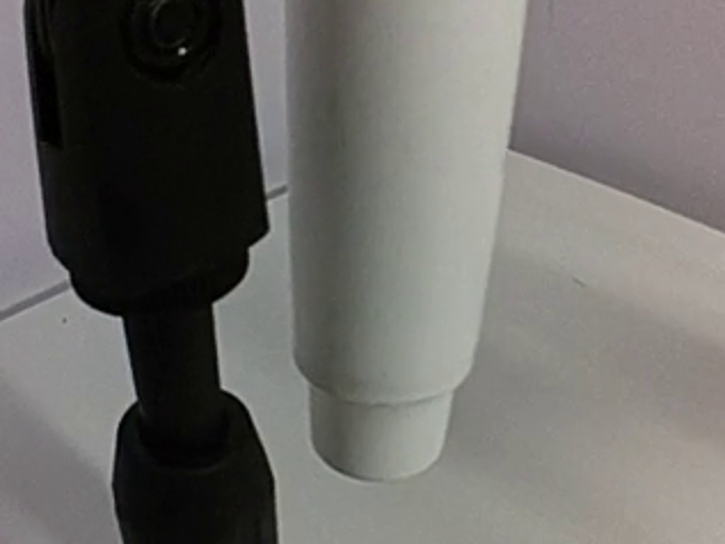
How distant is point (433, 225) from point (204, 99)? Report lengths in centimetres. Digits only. 4.2
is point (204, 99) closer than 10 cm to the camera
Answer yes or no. Yes.
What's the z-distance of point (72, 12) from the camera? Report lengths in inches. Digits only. 2.5
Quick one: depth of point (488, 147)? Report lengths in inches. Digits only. 4.0
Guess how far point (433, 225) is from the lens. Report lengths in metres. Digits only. 0.104
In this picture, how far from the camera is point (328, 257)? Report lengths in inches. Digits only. 4.3
